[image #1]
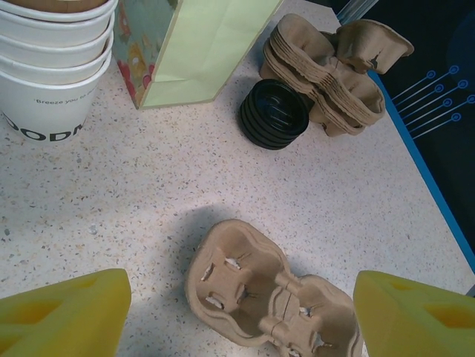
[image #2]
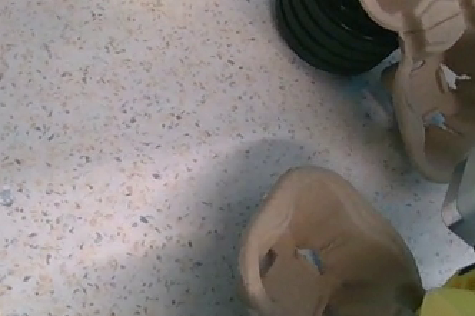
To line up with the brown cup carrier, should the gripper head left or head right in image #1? Right
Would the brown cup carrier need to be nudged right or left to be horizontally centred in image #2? Left
